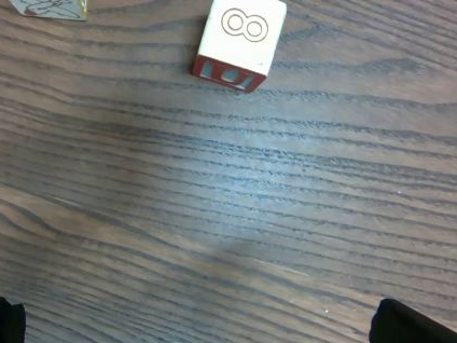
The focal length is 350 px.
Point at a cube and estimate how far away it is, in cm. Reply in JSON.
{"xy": [244, 25], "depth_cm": 14.2}
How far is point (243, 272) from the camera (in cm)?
17.5
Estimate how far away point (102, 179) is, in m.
0.17
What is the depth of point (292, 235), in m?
0.18
